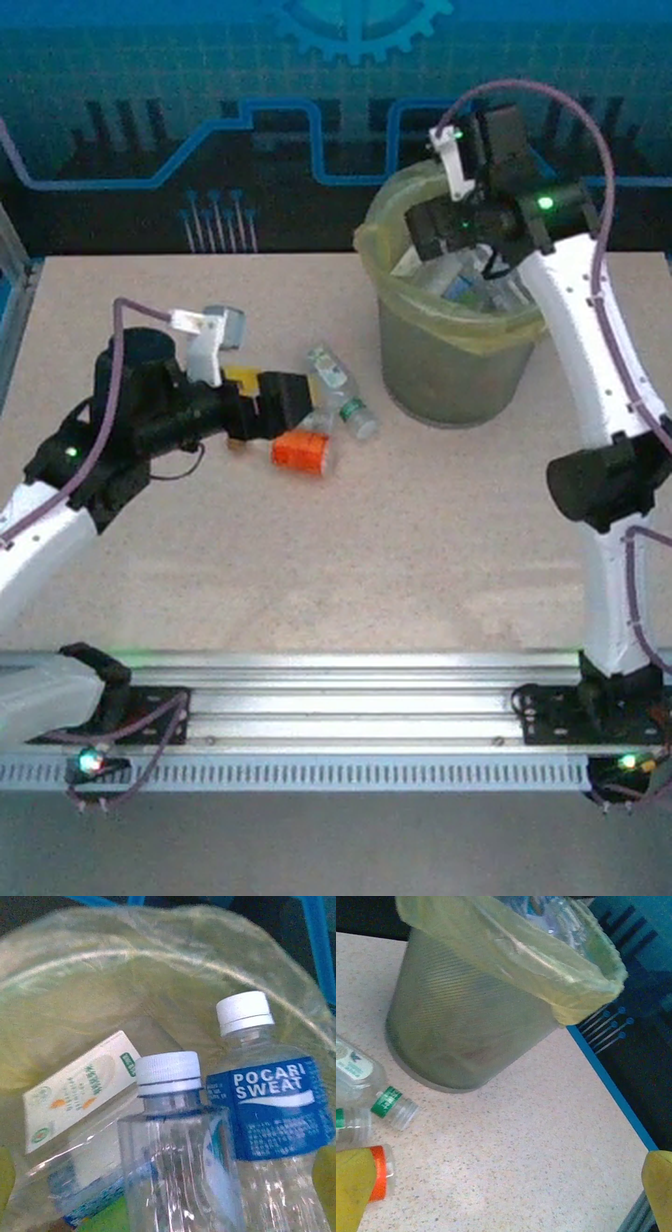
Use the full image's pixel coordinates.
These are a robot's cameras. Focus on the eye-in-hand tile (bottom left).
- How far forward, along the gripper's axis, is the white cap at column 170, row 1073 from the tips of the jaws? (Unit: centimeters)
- 5.6 centimeters
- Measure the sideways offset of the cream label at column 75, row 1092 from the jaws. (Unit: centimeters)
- 5.6 centimeters to the left
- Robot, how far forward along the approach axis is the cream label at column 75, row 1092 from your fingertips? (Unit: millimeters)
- 98 millimeters
